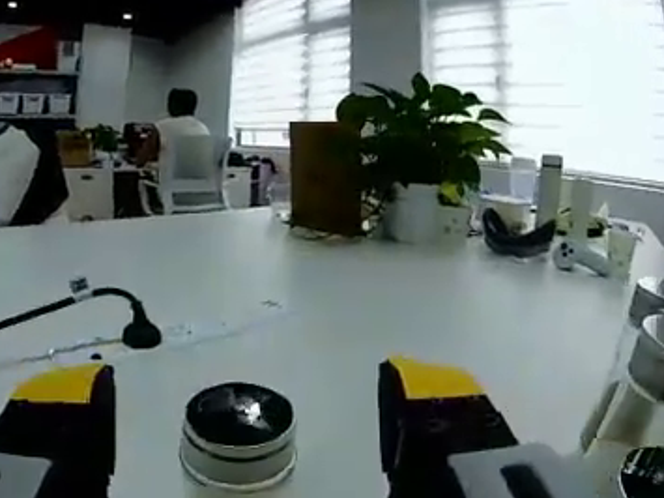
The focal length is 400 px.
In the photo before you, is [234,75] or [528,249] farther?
[234,75]

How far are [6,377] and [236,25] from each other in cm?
440.6

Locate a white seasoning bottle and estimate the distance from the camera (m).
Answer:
(238, 482), 0.123 m

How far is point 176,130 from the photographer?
2323 millimetres

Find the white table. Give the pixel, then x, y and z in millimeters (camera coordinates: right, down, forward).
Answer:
(388, 311), at (69, 76, 472)

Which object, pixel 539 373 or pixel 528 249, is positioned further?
pixel 528 249

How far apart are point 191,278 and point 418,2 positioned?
2.600 m

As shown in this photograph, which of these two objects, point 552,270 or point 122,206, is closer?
point 552,270

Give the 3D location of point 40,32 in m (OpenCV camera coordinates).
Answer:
(-3.461, -2.577, 3.245)

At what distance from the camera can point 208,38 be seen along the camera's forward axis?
13.471 feet

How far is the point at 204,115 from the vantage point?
170.45 inches

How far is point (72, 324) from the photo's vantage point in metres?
0.328

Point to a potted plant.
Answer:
[423,152]

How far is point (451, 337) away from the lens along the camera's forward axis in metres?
0.409

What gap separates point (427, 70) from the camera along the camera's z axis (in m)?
2.408

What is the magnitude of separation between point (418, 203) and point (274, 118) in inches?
121.51

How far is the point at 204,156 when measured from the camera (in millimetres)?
2415

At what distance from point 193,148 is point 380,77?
55.88 inches

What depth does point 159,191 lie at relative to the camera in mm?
2339

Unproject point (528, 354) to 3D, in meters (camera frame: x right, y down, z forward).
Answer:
(0.210, 0.115, 0.368)
